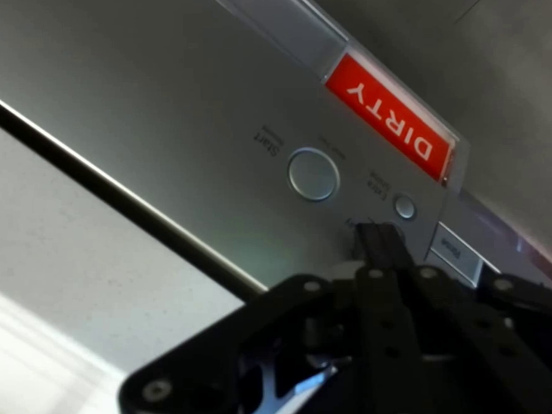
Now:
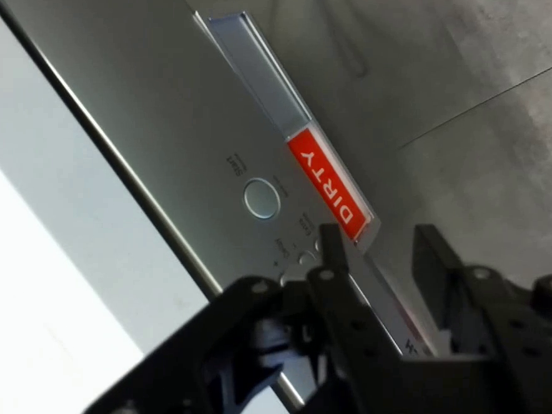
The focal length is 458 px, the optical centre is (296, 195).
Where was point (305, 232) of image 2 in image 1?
[379, 197]
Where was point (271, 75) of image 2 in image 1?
[283, 0]
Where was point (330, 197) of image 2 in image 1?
[398, 133]
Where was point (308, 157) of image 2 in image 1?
[357, 91]
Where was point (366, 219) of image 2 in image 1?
[450, 144]
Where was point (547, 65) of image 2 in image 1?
out of view
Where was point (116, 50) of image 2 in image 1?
[69, 43]
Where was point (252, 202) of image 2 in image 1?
[302, 183]
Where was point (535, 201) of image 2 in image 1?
out of view
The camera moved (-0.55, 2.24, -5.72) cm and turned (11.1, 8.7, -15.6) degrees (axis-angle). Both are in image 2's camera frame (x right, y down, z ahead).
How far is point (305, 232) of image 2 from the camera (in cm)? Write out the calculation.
Match in image 1: (379, 197)
Lens distortion: small
With the camera's turn undone = (379, 197) rotated by (-11.1, -8.7, 15.6) degrees = (295, 298)
Disparity in y = 298 - 232 = 66 px
Pixels from centre = 298 - 195 = 103 px
Depth = (focal length × move down - pixels from centre × move ahead) / disparity = (458 × 2.24 - 103 × (-5.72)) / 66 = (1025.92 - (-589.16)) / 66 = 1615.08 / 66 = 24.5 cm
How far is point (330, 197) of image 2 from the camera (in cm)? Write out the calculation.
Match in image 1: (398, 133)
Lens distortion: small
With the camera's turn undone = (398, 133) rotated by (-11.1, -8.7, 15.6) degrees = (328, 241)
Disparity in y = 241 - 197 = 44 px
Pixels from centre = 241 - 195 = 46 px
Depth = (focal length × move down - pixels from centre × move ahead) / disparity = (458 × 2.24 - 46 × (-5.72)) / 44 = (1025.92 - (-263.12)) / 44 = 1289.04 / 44 = 29.3 cm
